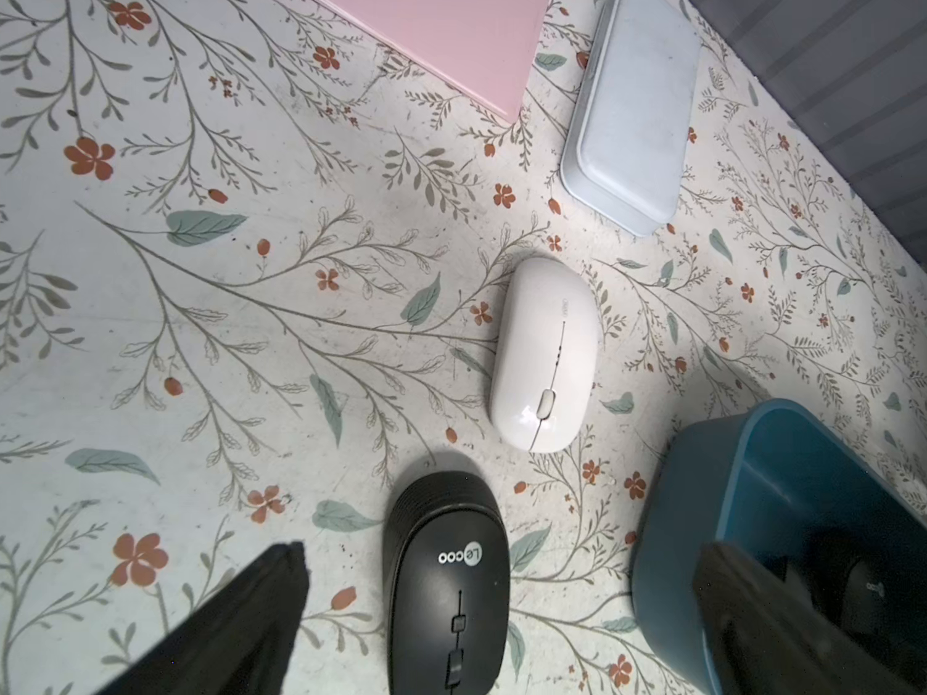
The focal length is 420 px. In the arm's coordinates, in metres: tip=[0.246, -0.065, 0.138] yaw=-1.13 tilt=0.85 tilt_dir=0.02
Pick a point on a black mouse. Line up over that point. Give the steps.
Black mouse: at (444, 561)
Spot straight below the gripper: (391, 508)
Gap right in the picture: about 0.021 m
Gap up in the picture: about -0.019 m
Picture right, in the arm's axes = (cos(yaw), sin(yaw)) = (cos(-1.13), sin(-1.13)) = (0.427, -0.904)
Picture up, in the arm's axes = (-sin(yaw), cos(yaw)) = (0.904, 0.427)
Move = gap right * picture right + gap up * picture up = 0.021 * (0.427, -0.904) + (-0.019) * (0.904, 0.427) = (-0.008, -0.027) m
Goal = tip + move = (0.246, -0.065) + (-0.008, -0.027) = (0.238, -0.092) m
Distance to move = sqrt((-0.008)^2 + (-0.027)^2) = 0.028 m
Lined up before moving (within 0.02 m)? 0.028 >= 0.02, so no
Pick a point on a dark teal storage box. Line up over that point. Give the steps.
Dark teal storage box: at (761, 478)
Spot straight below the gripper: (391, 508)
Gap right in the picture: about 0.278 m
Gap up in the picture: about 0.007 m
Picture right, in the arm's axes = (cos(yaw), sin(yaw)) = (cos(-1.13), sin(-1.13)) = (0.427, -0.904)
Picture up, in the arm's axes = (-sin(yaw), cos(yaw)) = (0.904, 0.427)
Move = gap right * picture right + gap up * picture up = 0.278 * (0.427, -0.904) + 0.007 * (0.904, 0.427) = (0.125, -0.248) m
Goal = tip + move = (0.246, -0.065) + (0.125, -0.248) = (0.371, -0.313) m
Distance to move = sqrt(0.125^2 + (-0.248)^2) = 0.278 m
Lined up before moving (within 0.02 m)? 0.278 >= 0.02, so no
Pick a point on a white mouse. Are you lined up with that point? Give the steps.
White mouse: at (547, 353)
Spot straight below the gripper: (391, 508)
Gap right in the picture: about 0.076 m
Gap up in the picture: about 0.074 m
Picture right, in the arm's axes = (cos(yaw), sin(yaw)) = (cos(-1.13), sin(-1.13)) = (0.427, -0.904)
Picture up, in the arm's axes = (-sin(yaw), cos(yaw)) = (0.904, 0.427)
Move = gap right * picture right + gap up * picture up = 0.076 * (0.427, -0.904) + 0.074 * (0.904, 0.427) = (0.099, -0.037) m
Goal = tip + move = (0.246, -0.065) + (0.099, -0.037) = (0.345, -0.102) m
Distance to move = sqrt(0.099^2 + (-0.037)^2) = 0.106 m
Lined up (within 0.02 m)? 0.106 >= 0.02, so no
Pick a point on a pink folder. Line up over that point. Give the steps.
Pink folder: at (456, 13)
Spot straight below the gripper: (391, 508)
Gap right in the picture: about 0.023 m
Gap up in the picture: about 0.295 m
Picture right, in the arm's axes = (cos(yaw), sin(yaw)) = (cos(-1.13), sin(-1.13)) = (0.427, -0.904)
Picture up, in the arm's axes = (-sin(yaw), cos(yaw)) = (0.904, 0.427)
Move = gap right * picture right + gap up * picture up = 0.023 * (0.427, -0.904) + 0.295 * (0.904, 0.427) = (0.277, 0.105) m
Goal = tip + move = (0.246, -0.065) + (0.277, 0.105) = (0.523, 0.040) m
Distance to move = sqrt(0.277^2 + 0.105^2) = 0.296 m
Lined up before moving (within 0.02 m)? 0.296 >= 0.02, so no
